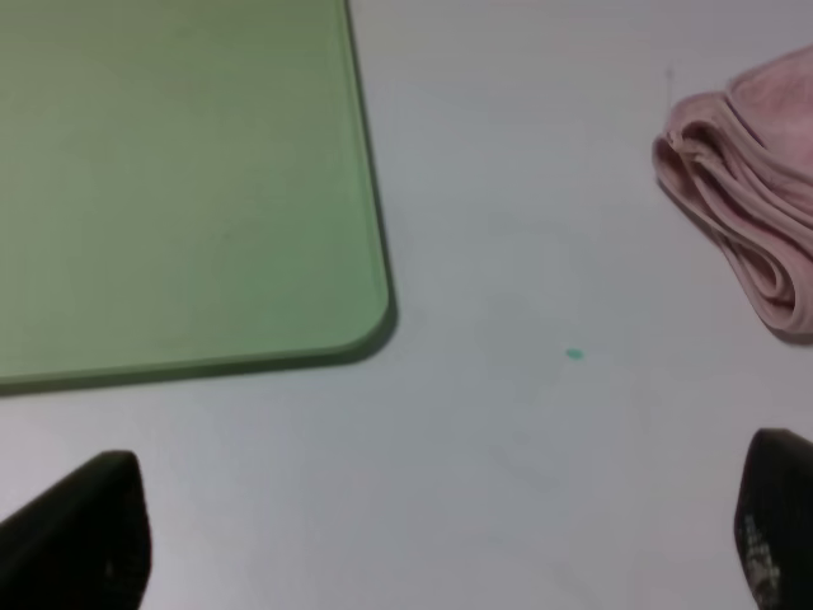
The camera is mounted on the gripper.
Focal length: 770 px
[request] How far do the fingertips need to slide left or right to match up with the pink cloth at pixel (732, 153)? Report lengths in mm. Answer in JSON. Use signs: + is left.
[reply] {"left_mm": -176}
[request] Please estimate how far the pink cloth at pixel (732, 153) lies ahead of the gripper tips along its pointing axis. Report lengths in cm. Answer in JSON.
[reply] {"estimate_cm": 33.0}
